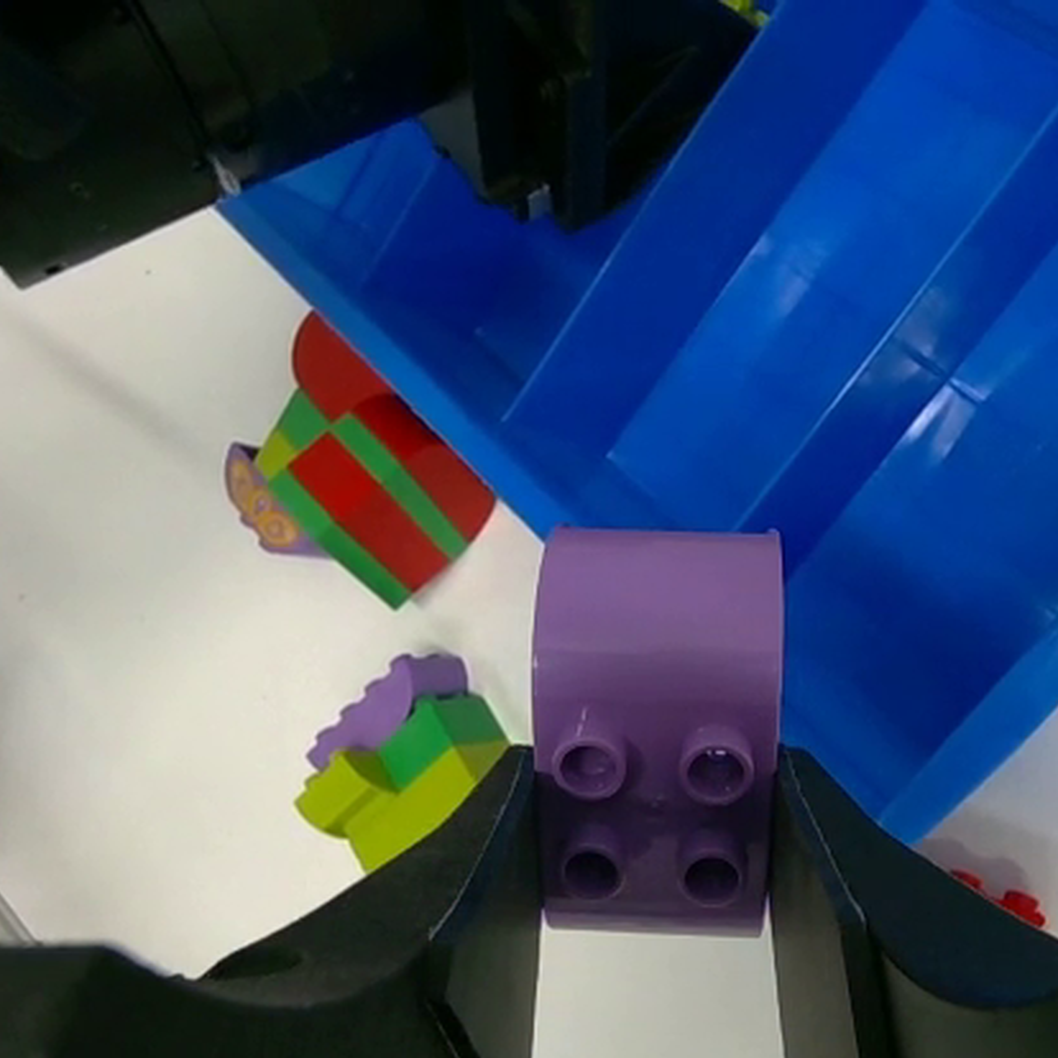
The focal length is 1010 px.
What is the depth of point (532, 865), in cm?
12.2
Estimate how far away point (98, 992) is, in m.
0.037
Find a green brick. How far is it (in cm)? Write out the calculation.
Location: (461, 721)
Edge pixels: (381, 756), (489, 709)
Span in the image = sqrt((489 - 381)^2 + (756 - 709)^2) = 118 px
Actual span: about 4.2 cm
Depth = focal length * actual span / span in the image = 1010 * 4.2 / 118 = 35.9 cm
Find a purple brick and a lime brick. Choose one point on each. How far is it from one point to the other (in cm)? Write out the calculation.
Purple brick: at (660, 624), depth: about 12.7 cm
Lime brick: at (448, 773), depth: about 35.3 cm
Difference in the image plane: about 9.3 cm
Depth difference = 35.3 - 12.7 = 22.6 cm
Distance = sqrt(difference in the image plane^2 + depth difference^2) = sqrt(9.3^2 + 22.6^2) = 24.4 cm
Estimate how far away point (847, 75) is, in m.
0.305
